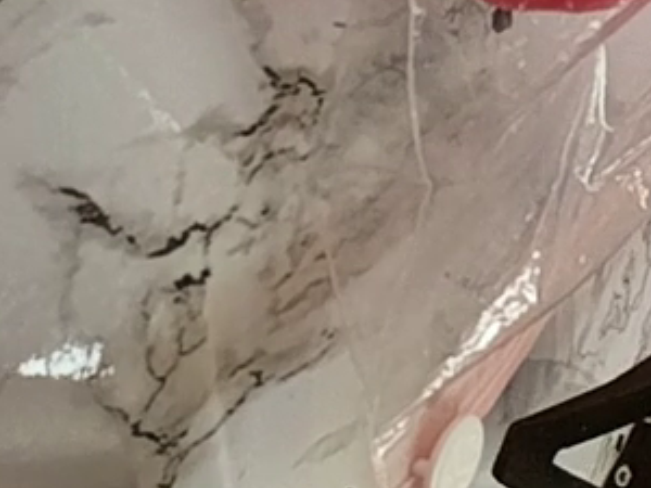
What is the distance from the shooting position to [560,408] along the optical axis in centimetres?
16.6

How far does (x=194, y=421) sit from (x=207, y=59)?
2.09 inches

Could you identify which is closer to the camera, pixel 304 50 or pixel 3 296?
pixel 3 296

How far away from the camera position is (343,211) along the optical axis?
0.131 meters

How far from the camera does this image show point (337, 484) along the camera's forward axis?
0.143 meters

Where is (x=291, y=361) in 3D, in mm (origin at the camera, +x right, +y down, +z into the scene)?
(-6, 20, 124)

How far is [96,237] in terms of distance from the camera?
87 mm

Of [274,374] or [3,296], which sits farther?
[274,374]

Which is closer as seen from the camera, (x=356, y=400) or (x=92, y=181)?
(x=92, y=181)

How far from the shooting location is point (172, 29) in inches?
3.61

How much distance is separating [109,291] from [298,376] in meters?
0.046

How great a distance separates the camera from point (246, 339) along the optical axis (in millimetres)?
114

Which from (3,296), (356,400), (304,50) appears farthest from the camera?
(356,400)

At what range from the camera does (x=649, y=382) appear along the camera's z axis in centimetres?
17.3

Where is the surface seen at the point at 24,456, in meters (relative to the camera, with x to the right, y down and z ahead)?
(-0.036, 0.027, 0.083)

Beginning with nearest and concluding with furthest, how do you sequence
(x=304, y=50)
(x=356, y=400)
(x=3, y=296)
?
(x=3, y=296) < (x=304, y=50) < (x=356, y=400)

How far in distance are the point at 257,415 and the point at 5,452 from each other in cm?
4.7

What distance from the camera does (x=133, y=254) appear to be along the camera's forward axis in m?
0.092

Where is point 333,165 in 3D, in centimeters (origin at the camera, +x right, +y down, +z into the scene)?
(0.1, -1.3, 12.6)

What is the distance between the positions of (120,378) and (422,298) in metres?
0.080

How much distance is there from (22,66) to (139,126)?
0.019 m

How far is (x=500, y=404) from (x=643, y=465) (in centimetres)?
4.7

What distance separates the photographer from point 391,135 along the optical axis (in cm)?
14.0
